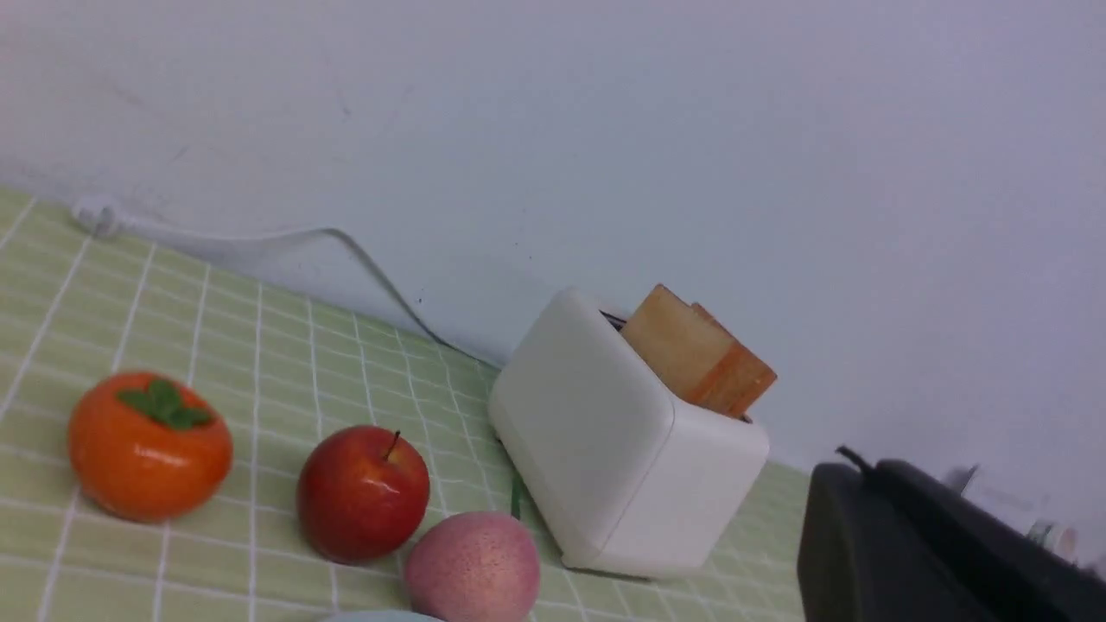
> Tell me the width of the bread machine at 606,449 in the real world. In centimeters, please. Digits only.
14.9
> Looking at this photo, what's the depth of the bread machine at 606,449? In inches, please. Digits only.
23.0
